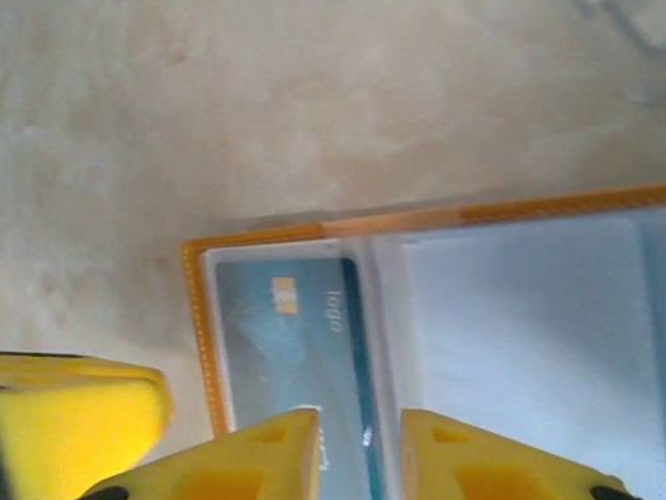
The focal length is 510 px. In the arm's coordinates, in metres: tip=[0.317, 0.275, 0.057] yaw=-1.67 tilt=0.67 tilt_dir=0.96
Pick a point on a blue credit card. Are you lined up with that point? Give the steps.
Blue credit card: pixel (293, 319)
Going straight down, the gripper lands at: (446, 369)
Gap right in the image ≈ -0.049 m
Gap up in the image ≈ 0.004 m
Image right, in the arm's axes = (cos(yaw), sin(yaw)) = (cos(-1.67), sin(-1.67)) = (-0.099, -0.995)
Image up, in the arm's axes = (-sin(yaw), cos(yaw)) = (0.995, -0.099)
Move = gap right · image right + gap up · image up = -0.049 · (-0.099, -0.995) + 0.004 · (0.995, -0.099) = (0.009, 0.048) m
Goal = tip + move = (0.317, 0.275) + (0.009, 0.048) = (0.326, 0.323) m
Length of the move = √(0.009² + 0.048²) = 0.049 m
Lined up (within 0.02 m)? 0.049 ≥ 0.02, so no
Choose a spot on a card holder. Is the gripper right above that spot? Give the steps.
Card holder: pixel (593, 327)
Going straight down, the gripper lands at: (446, 369)
Gap right in the image ≈ 0.032 m
Gap up in the image ≈ 0.016 m
Image right, in the arm's axes = (cos(yaw), sin(yaw)) = (cos(-1.67), sin(-1.67)) = (-0.099, -0.995)
Image up, in the arm's axes = (-sin(yaw), cos(yaw)) = (0.995, -0.099)
Move = gap right · image right + gap up · image up = 0.032 · (-0.099, -0.995) + 0.016 · (0.995, -0.099) = (0.013, -0.033) m
Goal = tip + move = (0.317, 0.275) + (0.013, -0.033) = (0.330, 0.242) m
Length of the move = √(0.013² + (-0.033)²) = 0.035 m
Lined up (within 0.02 m)? 0.035 ≥ 0.02, so no
